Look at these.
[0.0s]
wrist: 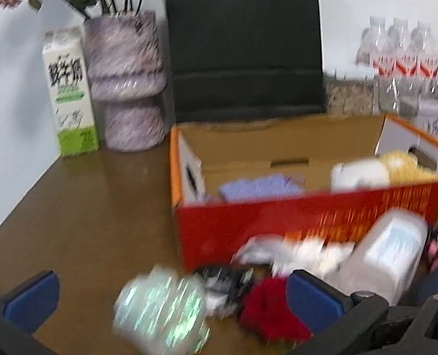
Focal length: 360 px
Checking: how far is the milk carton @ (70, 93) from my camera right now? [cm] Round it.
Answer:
59 cm
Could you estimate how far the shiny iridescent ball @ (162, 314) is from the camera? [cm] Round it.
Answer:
21 cm
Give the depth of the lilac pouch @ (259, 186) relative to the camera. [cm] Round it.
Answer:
45 cm
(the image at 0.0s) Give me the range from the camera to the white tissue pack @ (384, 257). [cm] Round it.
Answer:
22 cm
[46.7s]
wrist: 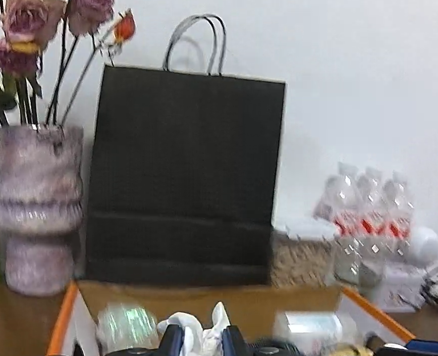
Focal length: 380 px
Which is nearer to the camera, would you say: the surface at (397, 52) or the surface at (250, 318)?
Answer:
The surface at (250, 318)
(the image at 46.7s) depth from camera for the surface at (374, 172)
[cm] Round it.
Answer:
65 cm
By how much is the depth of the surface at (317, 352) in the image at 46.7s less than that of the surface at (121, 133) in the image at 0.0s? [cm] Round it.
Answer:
27 cm
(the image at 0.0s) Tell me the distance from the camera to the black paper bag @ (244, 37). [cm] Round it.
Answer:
56 cm
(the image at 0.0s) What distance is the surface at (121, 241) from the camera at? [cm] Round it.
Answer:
37 cm
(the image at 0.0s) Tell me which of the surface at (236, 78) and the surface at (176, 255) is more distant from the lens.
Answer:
The surface at (236, 78)
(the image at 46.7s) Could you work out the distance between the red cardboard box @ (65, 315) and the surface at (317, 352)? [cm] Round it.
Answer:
25 cm
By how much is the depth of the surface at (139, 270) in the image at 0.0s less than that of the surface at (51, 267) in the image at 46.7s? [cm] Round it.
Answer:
17 cm
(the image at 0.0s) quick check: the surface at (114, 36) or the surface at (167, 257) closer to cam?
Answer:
The surface at (167, 257)
